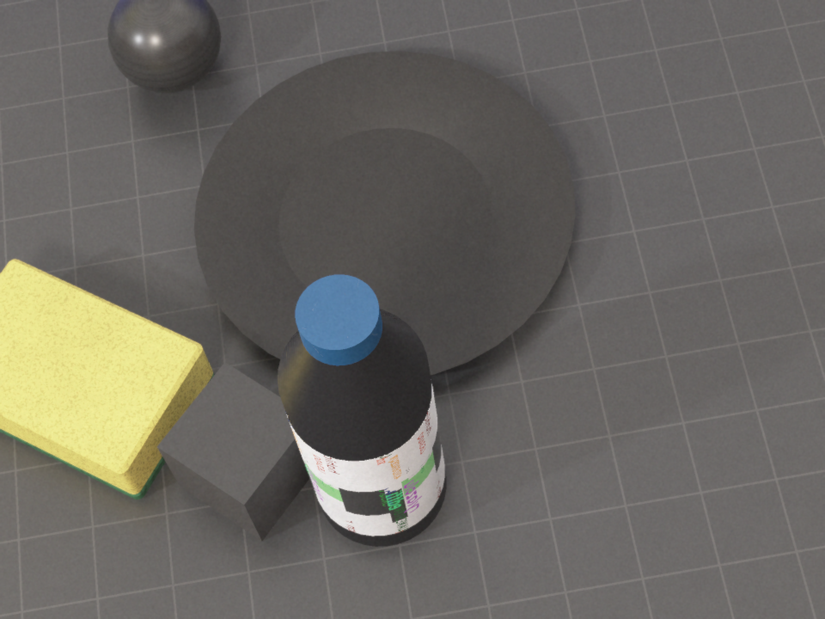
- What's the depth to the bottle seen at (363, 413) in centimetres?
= 59.0
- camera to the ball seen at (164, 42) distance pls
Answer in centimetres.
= 77.9
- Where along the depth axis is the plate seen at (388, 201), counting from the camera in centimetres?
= 78.1
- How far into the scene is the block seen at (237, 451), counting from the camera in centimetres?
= 68.0
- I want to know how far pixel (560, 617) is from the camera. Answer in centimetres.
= 68.6
